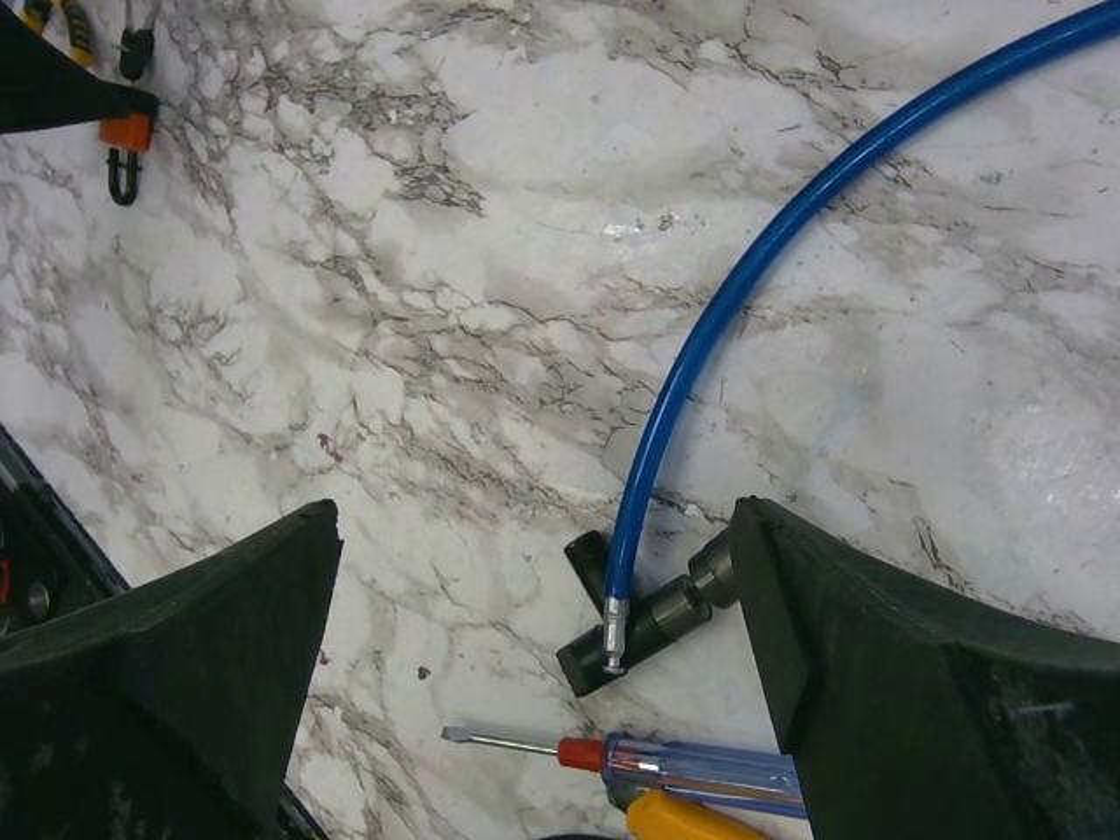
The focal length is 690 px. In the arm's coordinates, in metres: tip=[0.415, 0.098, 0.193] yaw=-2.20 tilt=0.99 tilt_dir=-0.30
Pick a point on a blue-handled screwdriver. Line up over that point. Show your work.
Blue-handled screwdriver: pixel (725, 777)
Where the gripper would land: (733, 479)
Offset right in the picture ≈ -0.004 m
Offset up in the picture ≈ -0.129 m
Picture right, in the arm's axes = (cos(yaw), sin(yaw)) = (cos(-2.20), sin(-2.20)) = (-0.589, -0.808)
Picture up, in the arm's axes = (-sin(yaw), cos(yaw)) = (0.808, -0.589)
Move = offset right × picture right + offset up × picture up = -0.004 × (-0.589, -0.808) + (-0.129) × (0.808, -0.589) = (-0.102, 0.079) m
New position = tip + move = (0.415, 0.098) + (-0.102, 0.079) = (0.313, 0.177) m
Length of the move = √((-0.102)² + 0.079²) = 0.129 m
Already lined up (within 0.02 m)? 0.129 ≥ 0.02, so no
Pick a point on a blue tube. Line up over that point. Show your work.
Blue tube: pixel (896, 130)
Where the gripper would land: (733, 479)
Offset right in the picture ≈ 0.072 m
Offset up in the picture ≈ 0.137 m
Picture right, in the arm's axes = (cos(yaw), sin(yaw)) = (cos(-2.20), sin(-2.20)) = (-0.589, -0.808)
Picture up, in the arm's axes = (-sin(yaw), cos(yaw)) = (0.808, -0.589)
Move = offset right × picture right + offset up × picture up = 0.072 × (-0.589, -0.808) + 0.137 × (0.808, -0.589) = (0.068, -0.139) m
New position = tip + move = (0.415, 0.098) + (0.068, -0.139) = (0.483, -0.041) m
Length of the move = √(0.068² + (-0.139)²) = 0.155 m
Already lined up (within 0.02 m)? 0.155 ≥ 0.02, so no
